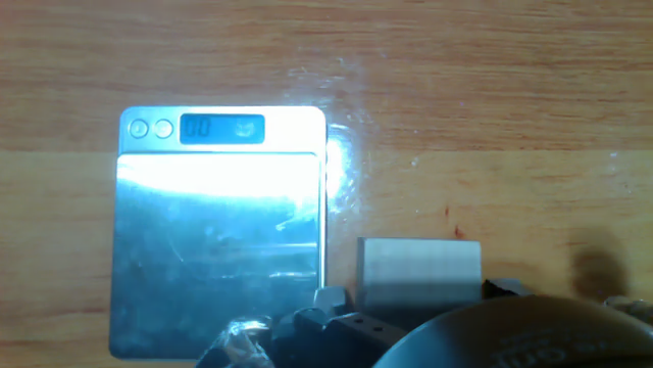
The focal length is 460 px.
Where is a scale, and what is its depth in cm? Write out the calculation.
Position in the image: (220, 172)
Edge pixels: (114, 231), (325, 234)
Apparent size = √((325 − 114)² + (234 − 231)²) = 211 px
Actual size ≈ 12.1 cm
Depth = focal length × actual size / apparent size = 460 × 12.1 / 211 = 26.4 cm
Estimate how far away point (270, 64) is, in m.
0.29
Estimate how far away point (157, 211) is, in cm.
26.9
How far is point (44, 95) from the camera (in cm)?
28.7
